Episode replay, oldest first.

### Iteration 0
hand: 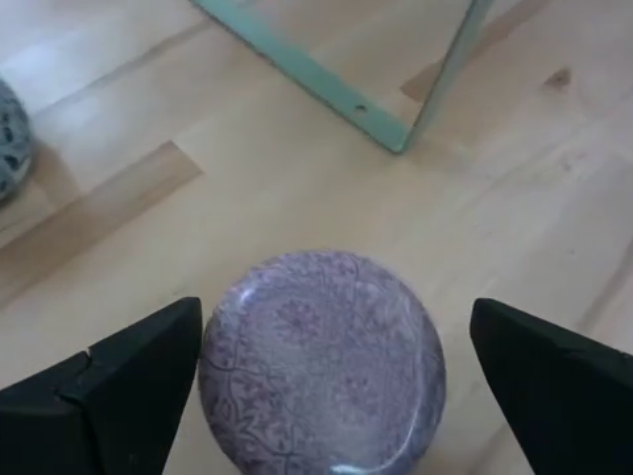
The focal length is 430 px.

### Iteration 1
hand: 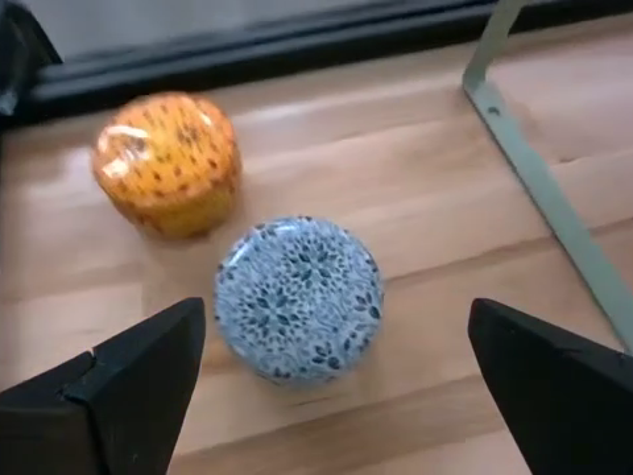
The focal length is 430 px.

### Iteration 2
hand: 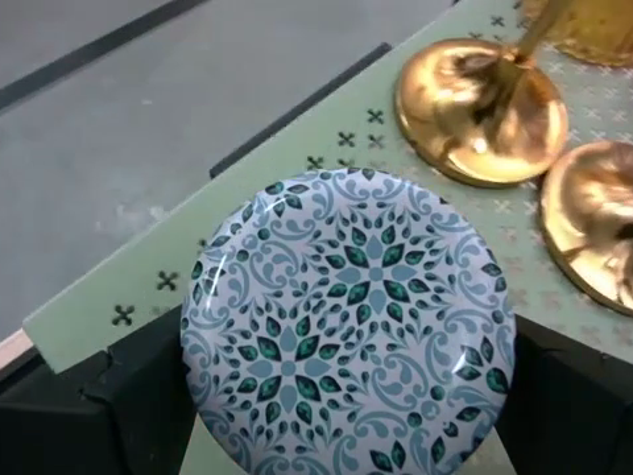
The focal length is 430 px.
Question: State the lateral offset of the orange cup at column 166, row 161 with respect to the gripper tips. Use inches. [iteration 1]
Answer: left: 2.6

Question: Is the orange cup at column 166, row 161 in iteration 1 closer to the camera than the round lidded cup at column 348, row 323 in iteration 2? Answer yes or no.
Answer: No.

